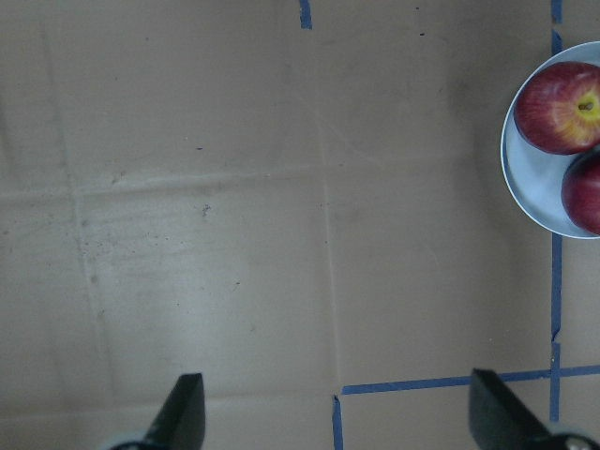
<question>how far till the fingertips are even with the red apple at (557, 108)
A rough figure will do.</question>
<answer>21 centimetres</answer>
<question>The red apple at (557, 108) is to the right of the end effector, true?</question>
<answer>yes</answer>
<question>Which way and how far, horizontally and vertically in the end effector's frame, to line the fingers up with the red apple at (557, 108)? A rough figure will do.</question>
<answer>20 centimetres right, then 13 centimetres up</answer>
